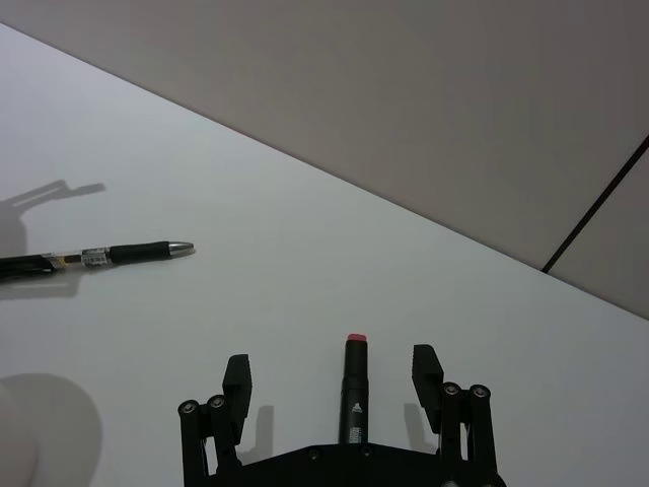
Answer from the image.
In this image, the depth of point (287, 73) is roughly 33.0 centimetres.
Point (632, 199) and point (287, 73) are 26.3 centimetres apart.
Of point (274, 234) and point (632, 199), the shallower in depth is point (632, 199).
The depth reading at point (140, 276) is 27.3 centimetres.
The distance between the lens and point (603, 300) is 29.8 centimetres.
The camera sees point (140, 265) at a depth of 27.8 centimetres.
